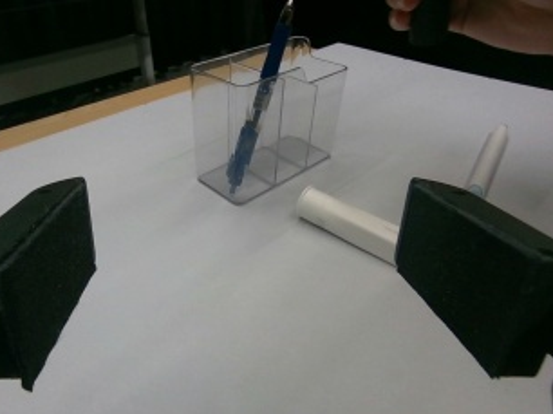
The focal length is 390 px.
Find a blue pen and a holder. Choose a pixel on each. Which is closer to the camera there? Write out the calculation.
Blue pen: at (248, 132), depth ≈ 29.2 cm
Holder: at (297, 125), depth ≈ 32.3 cm
Depths: 29.2 < 32.3
Closer: blue pen
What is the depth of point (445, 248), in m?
0.086
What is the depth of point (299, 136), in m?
0.334
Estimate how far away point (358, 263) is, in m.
0.274
